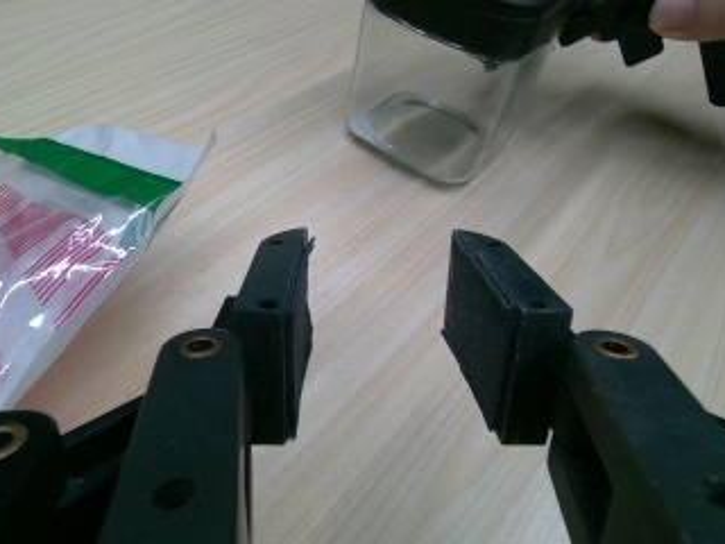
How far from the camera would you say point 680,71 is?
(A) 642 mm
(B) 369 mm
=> (B) 369 mm
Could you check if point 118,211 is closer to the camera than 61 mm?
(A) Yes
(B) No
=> (B) No
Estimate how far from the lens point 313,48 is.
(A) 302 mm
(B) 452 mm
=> (A) 302 mm
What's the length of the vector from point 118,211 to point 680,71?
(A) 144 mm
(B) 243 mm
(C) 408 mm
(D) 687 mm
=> (C) 408 mm
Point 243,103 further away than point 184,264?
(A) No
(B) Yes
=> (B) Yes
